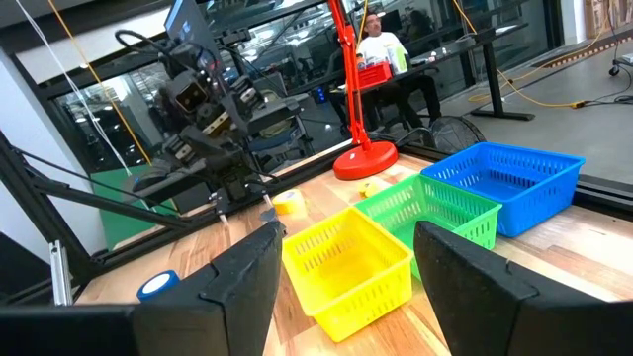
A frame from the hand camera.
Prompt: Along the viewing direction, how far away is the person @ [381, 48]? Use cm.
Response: About 227.3 cm from the camera.

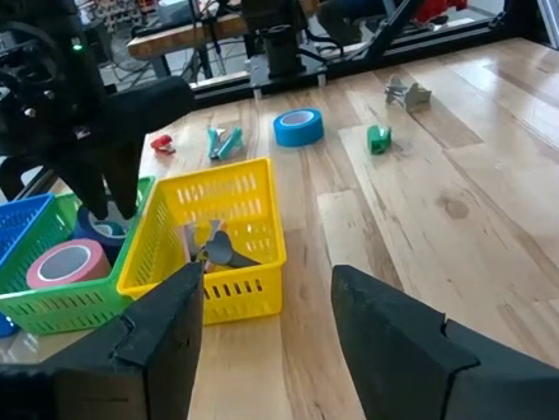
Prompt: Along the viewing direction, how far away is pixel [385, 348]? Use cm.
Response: About 7.9 cm from the camera.

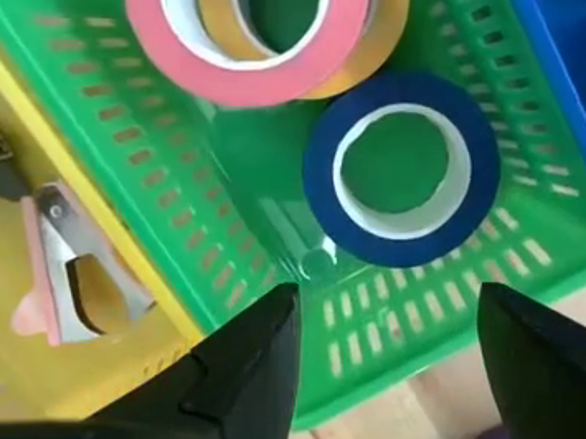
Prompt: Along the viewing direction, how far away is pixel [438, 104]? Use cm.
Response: About 15.7 cm from the camera.

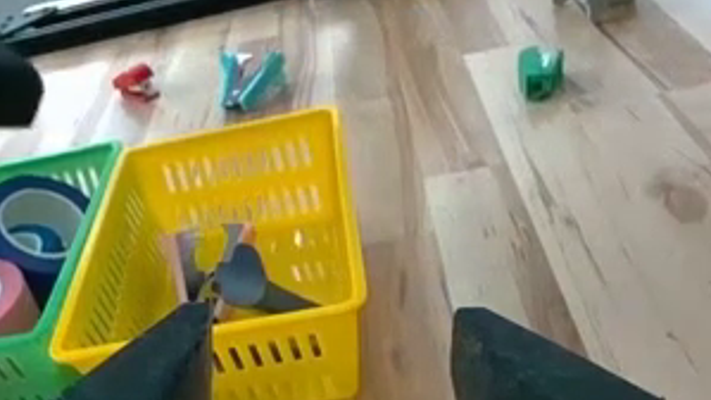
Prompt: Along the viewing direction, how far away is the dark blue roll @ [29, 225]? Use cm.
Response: About 37.1 cm from the camera.

